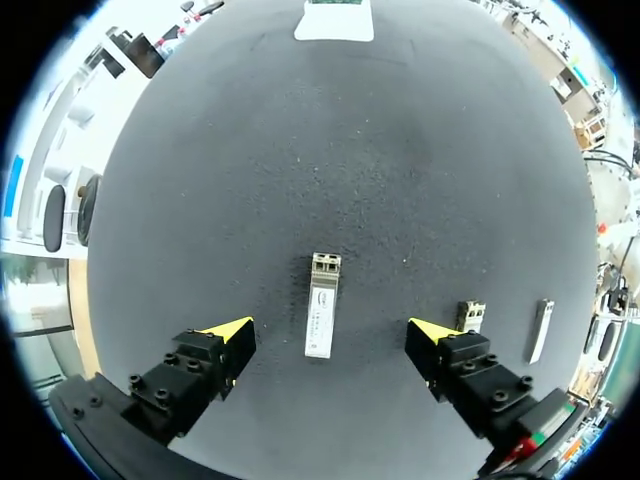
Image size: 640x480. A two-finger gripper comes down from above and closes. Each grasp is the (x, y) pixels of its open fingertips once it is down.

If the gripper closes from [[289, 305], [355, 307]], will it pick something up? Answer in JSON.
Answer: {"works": true}

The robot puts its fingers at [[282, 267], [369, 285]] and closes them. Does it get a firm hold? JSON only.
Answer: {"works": true}

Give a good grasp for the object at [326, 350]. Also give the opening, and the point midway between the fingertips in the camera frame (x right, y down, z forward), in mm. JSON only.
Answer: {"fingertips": [[288, 303], [356, 311]], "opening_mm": 36, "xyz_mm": [-4, 33, 105]}

